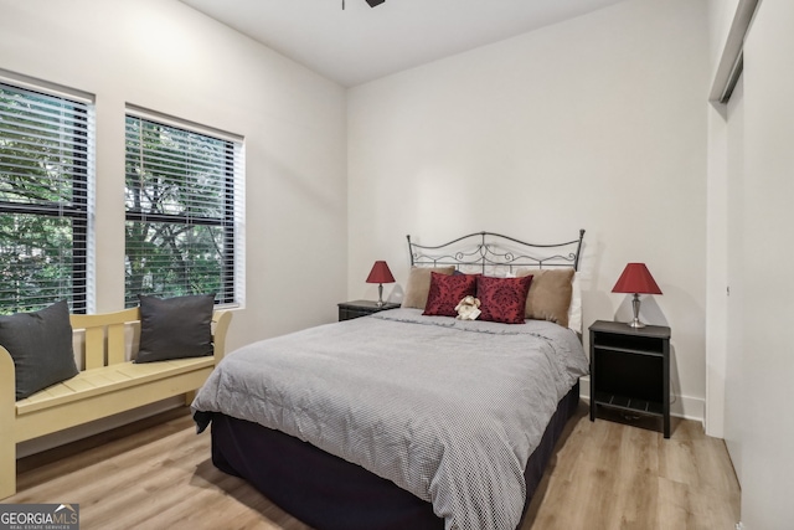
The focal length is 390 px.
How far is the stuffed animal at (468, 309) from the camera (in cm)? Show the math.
Edge pixels: (454, 309), (480, 309)
True size ~ 19.5 cm
Size in the image = 480 - 454 = 26 px
Depth = focal length * true size / size in the image = 390 * 19.5 / 26 = 292.5 cm
